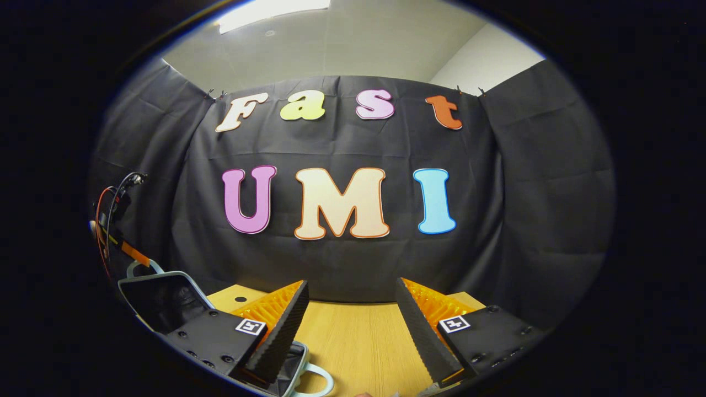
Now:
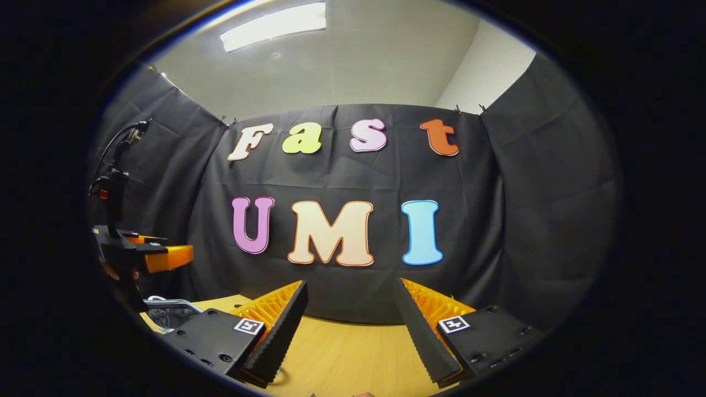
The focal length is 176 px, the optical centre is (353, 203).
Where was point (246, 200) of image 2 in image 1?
[240, 172]
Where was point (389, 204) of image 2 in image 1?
[401, 172]
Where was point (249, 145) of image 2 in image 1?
[241, 115]
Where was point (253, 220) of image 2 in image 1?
[250, 193]
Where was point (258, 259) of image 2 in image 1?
[257, 240]
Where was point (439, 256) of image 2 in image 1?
[452, 224]
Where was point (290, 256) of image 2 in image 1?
[297, 231]
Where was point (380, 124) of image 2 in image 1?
[387, 95]
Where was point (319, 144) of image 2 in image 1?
[322, 111]
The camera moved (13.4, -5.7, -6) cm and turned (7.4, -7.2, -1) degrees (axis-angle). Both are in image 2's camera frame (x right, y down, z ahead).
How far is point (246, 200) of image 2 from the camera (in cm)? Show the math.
Match in image 1: (240, 172)
Lens distortion: too large to triangulate
Depth by eye ~ 77.6 cm
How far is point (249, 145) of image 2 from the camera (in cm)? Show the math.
Match in image 1: (241, 115)
Lens distortion: too large to triangulate
Depth by eye ~ 91.2 cm
